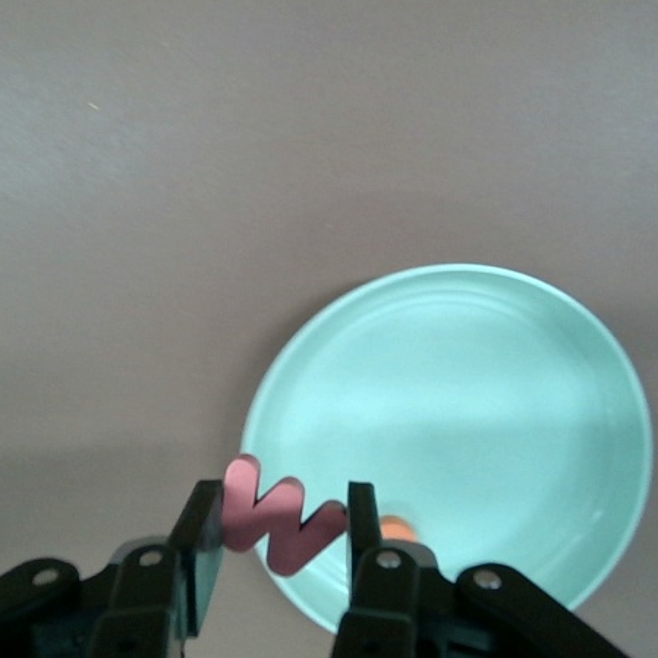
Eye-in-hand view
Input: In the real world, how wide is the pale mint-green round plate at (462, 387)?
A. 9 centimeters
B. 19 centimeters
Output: B. 19 centimeters
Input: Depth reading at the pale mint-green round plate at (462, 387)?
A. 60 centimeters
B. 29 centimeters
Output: B. 29 centimeters
